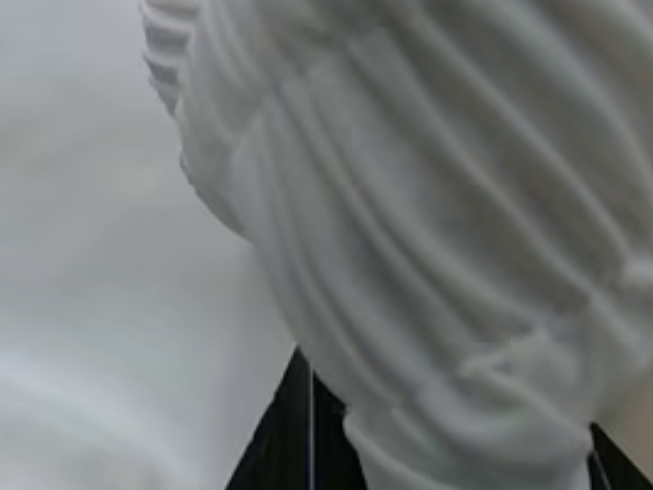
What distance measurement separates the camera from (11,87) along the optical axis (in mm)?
138

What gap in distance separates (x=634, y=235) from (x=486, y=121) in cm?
1.2

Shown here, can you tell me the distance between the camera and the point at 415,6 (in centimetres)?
5.9

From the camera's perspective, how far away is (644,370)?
0.06 metres

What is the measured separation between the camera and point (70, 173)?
5.37 inches

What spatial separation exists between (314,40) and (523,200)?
1.6cm

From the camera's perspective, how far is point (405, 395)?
0.06 m

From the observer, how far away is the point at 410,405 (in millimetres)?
58

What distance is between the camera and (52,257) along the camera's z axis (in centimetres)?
13.4

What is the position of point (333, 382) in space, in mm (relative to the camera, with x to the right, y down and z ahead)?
(1, 9, 61)

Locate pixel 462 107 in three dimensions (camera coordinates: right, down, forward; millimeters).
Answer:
(8, -8, 57)

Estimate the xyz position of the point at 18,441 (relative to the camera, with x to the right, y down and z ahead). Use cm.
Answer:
(-4.0, 2.6, 12.6)

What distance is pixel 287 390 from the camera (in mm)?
74

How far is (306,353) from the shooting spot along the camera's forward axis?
0.201 feet

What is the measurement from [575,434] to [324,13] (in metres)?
0.03

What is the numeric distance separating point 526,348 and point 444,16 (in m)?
0.02
